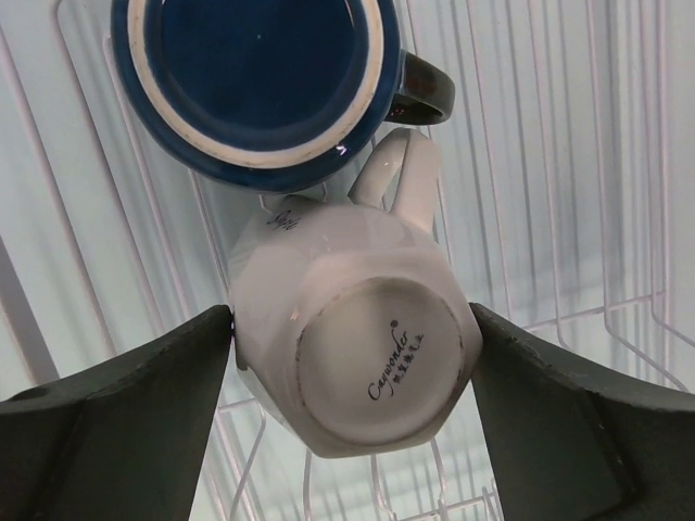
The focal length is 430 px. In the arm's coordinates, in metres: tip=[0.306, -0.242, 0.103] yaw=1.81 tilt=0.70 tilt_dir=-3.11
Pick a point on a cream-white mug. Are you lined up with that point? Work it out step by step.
Cream-white mug: pixel (353, 353)
Spot straight below the gripper: (346, 314)
Offset right in the image ≈ -0.004 m
Offset up in the image ≈ 0.003 m
Image right, in the arm's axes = (cos(yaw), sin(yaw)) = (cos(1.81), sin(1.81)) = (-0.237, 0.972)
Image up, in the arm's axes = (-sin(yaw), cos(yaw)) = (-0.972, -0.237)
Move = offset right * image right + offset up * image up = -0.004 * (-0.237, 0.972) + 0.003 * (-0.972, -0.237) = (-0.002, -0.005) m
Target = tip + move = (0.306, -0.242) + (-0.002, -0.005) = (0.304, -0.247) m
Length of the move = sqrt((-0.002)^2 + (-0.005)^2) = 0.005 m
Lined up (within 0.02 m)? 0.005 < 0.02, so yes
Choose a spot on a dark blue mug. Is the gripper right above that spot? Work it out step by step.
Dark blue mug: pixel (261, 87)
Spot straight below the gripper: (346, 314)
Offset right in the image ≈ -0.026 m
Offset up in the image ≈ 0.072 m
Image right, in the arm's axes = (cos(yaw), sin(yaw)) = (cos(1.81), sin(1.81)) = (-0.237, 0.972)
Image up, in the arm's axes = (-sin(yaw), cos(yaw)) = (-0.972, -0.237)
Move = offset right * image right + offset up * image up = -0.026 * (-0.237, 0.972) + 0.072 * (-0.972, -0.237) = (-0.064, -0.042) m
Target = tip + move = (0.306, -0.242) + (-0.064, -0.042) = (0.242, -0.284) m
Length of the move = sqrt((-0.064)^2 + (-0.042)^2) = 0.077 m
Lined up (within 0.02 m)? 0.077 >= 0.02, so no
